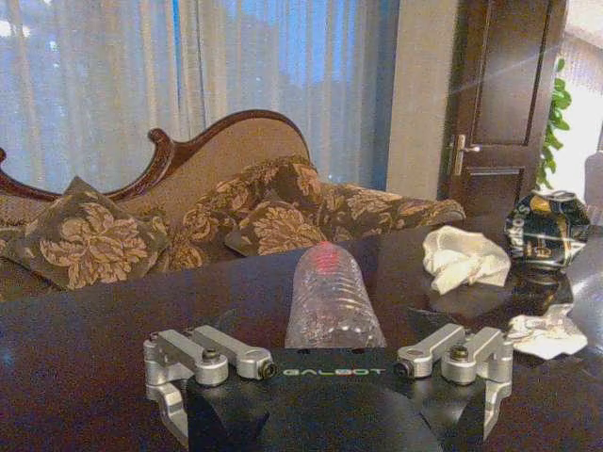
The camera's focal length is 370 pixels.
From where this photo was taken, how far away is the point at (448, 118)?
Options: 6.4 meters | 3.8 meters | 2.3 meters | 1.3 meters
2.3 meters
Verify: the point at (14, 113) has smaller depth from the camera than the point at (145, 162).
Options: No | Yes
Yes
Tell me whether the point at (60, 169) is closer to the camera than the point at (417, 80).
Options: Yes | No
Yes
Range to the point at (260, 336)?
Options: 0.2 meters | 0.3 meters
0.3 meters
